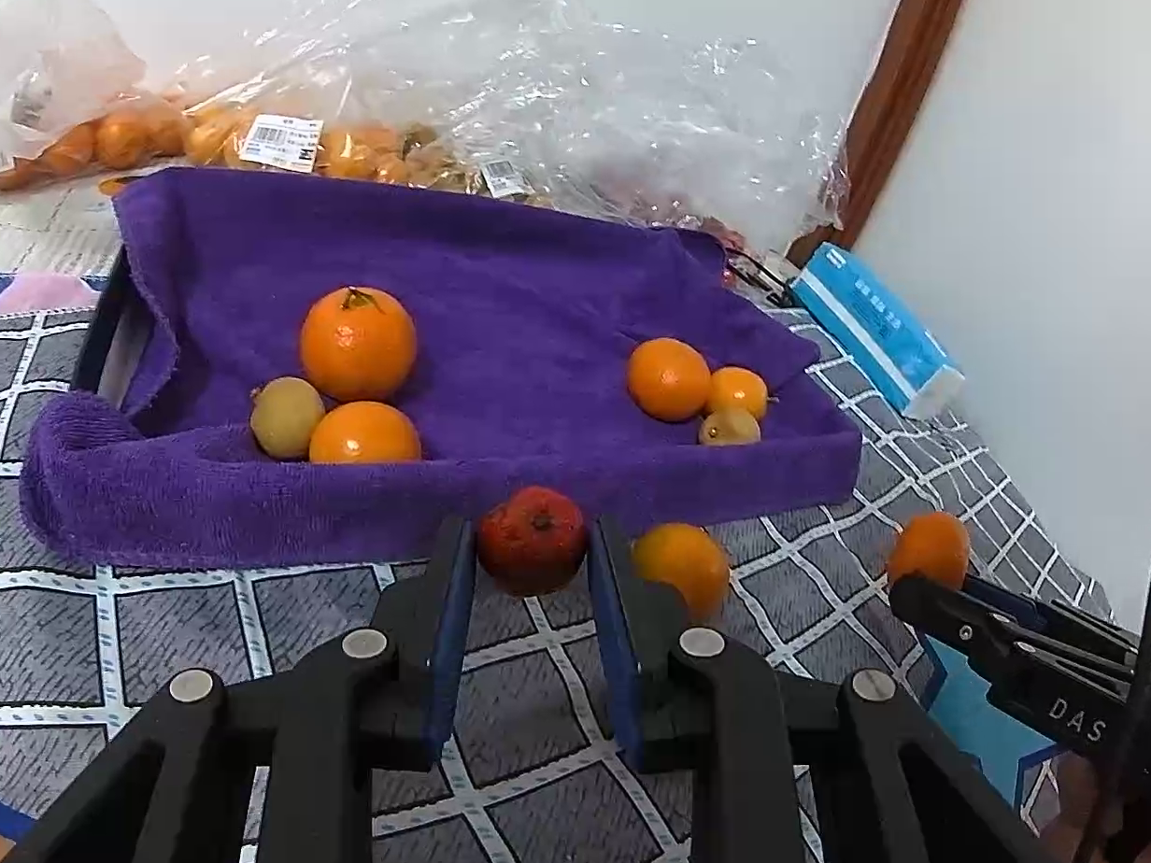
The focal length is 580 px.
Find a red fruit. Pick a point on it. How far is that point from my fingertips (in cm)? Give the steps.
Where the fingertips would meet: pixel (530, 538), depth ≈ 13.1 cm
Red fruit: pixel (532, 539), depth ≈ 11.2 cm
Forward = object depth − fingertip depth = 11.2 − 13.1 = -1.9 cm
Right of the fingertips ≈ 0.1 cm
Down from the fingertips ≈ -0.5 cm
Total distance = √(forward² + right² + down²) = √((-1.9)² + 0.1² + (-0.5)²) = 2.0 cm
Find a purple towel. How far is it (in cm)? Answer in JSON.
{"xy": [447, 273], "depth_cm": 30.3}
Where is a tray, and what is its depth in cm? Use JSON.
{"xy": [101, 338], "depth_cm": 15.1}
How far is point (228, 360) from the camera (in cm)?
19.2
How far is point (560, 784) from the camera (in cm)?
12.3
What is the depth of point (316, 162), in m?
0.338
